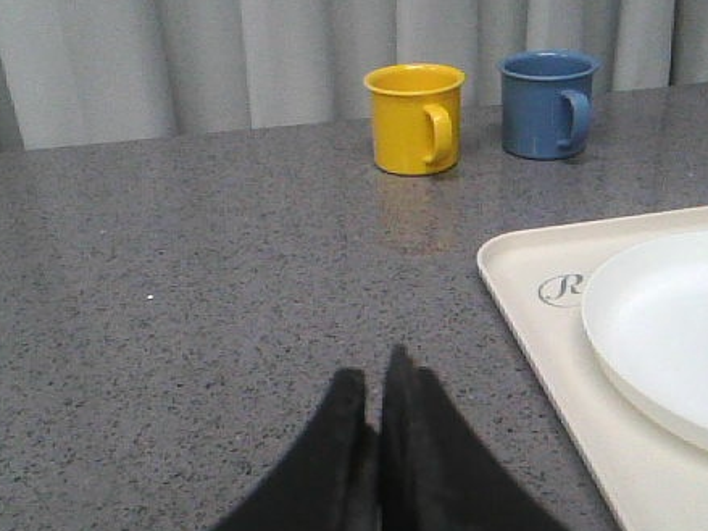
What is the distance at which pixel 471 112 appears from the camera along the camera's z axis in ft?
2.388

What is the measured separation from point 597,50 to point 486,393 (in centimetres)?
48.9

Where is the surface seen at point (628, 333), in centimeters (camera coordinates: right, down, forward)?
(13.8, 3.4, 39.4)

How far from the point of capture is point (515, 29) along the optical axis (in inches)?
28.55

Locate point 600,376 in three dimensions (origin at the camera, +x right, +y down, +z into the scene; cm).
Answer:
(11.7, 5.3, 37.1)

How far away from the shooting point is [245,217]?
1.831ft

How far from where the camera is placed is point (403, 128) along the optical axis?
1.919 feet

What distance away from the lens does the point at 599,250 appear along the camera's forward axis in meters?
0.472

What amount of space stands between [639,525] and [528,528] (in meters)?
0.243

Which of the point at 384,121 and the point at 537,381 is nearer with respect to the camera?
the point at 537,381

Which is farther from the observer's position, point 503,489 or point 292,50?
point 292,50

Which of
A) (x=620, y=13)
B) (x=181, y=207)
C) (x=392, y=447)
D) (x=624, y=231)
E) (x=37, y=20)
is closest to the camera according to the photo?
(x=392, y=447)

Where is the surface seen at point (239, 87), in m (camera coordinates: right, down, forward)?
(-0.103, -0.160, 0.715)

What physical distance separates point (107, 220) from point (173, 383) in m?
0.215

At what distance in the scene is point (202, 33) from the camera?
691mm

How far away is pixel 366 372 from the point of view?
389mm

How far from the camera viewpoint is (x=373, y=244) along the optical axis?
0.508m

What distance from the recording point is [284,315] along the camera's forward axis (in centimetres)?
44.0

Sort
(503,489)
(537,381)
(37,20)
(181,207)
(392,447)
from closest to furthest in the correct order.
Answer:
1. (503,489)
2. (392,447)
3. (537,381)
4. (181,207)
5. (37,20)

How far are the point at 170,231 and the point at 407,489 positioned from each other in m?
0.475

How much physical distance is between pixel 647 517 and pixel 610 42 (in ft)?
1.830

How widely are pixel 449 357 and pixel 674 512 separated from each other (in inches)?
5.12

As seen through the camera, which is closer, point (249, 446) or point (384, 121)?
point (249, 446)
